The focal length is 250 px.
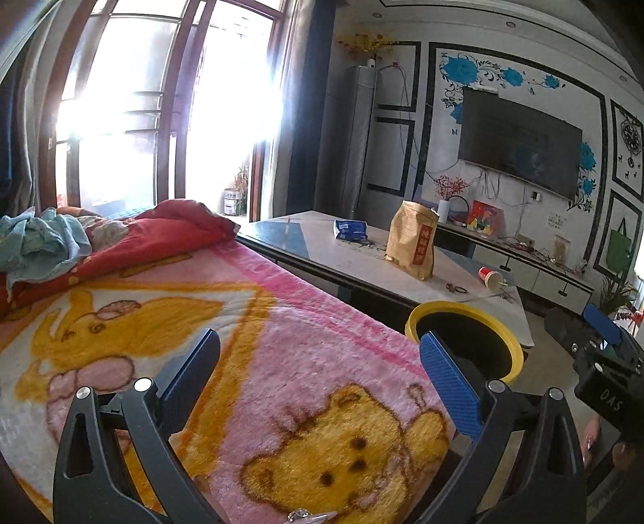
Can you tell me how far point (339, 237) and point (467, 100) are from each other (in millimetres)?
1933

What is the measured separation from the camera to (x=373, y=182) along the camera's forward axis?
2.48 metres

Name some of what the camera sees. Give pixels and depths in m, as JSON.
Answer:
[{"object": "pink blanket", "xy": [250, 362], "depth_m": 0.254}]

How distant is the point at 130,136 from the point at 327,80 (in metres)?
1.70

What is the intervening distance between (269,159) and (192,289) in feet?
5.68

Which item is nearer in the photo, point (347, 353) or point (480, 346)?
point (347, 353)

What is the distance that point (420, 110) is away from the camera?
1966 mm

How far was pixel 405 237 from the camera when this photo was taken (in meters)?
0.85

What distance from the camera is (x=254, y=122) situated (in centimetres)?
178.3

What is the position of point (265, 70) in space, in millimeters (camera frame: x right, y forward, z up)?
(-468, 1585, 1652)

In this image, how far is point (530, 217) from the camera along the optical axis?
1.62m

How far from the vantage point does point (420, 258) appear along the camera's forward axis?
2.700 ft

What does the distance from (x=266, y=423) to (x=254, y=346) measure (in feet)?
0.35

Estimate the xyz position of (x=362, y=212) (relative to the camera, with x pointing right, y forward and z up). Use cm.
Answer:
(44.6, 256.5, 55.8)

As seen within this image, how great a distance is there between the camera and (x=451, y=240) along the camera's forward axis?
5.932 feet

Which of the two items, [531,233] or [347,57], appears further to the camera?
[347,57]

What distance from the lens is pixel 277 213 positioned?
1988 millimetres

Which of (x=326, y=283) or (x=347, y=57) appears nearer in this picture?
(x=326, y=283)
